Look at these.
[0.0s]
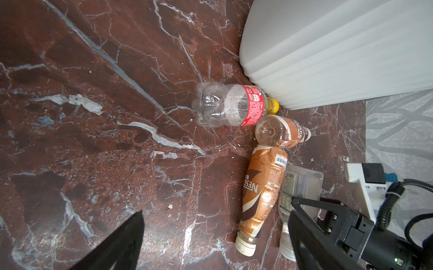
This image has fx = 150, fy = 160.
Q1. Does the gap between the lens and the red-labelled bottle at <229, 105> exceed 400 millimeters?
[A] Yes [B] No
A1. B

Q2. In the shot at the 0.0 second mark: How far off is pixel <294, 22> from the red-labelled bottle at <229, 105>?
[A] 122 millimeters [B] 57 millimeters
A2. A

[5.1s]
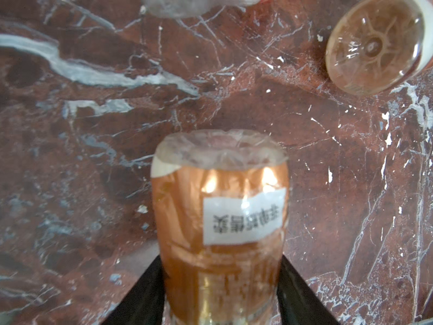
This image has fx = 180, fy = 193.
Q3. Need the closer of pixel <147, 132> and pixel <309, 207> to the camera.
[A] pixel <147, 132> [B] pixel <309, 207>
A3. A

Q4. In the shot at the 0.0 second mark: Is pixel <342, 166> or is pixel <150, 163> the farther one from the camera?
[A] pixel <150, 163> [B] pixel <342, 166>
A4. B

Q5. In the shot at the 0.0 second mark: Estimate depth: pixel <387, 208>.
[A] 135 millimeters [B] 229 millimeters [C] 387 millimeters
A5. B

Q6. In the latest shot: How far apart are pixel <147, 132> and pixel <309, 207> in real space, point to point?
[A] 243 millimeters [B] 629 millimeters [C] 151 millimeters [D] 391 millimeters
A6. C

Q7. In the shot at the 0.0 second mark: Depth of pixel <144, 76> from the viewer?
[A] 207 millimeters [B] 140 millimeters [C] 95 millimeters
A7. A

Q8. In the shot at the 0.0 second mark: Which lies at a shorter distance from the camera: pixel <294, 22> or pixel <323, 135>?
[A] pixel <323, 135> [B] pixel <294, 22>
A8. B

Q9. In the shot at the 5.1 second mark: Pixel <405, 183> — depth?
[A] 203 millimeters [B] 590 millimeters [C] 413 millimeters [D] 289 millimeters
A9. A

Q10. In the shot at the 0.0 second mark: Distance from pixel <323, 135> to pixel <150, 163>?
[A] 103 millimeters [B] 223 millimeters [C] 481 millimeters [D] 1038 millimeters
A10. C

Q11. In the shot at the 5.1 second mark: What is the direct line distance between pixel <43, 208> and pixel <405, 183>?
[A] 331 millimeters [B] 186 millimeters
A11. A

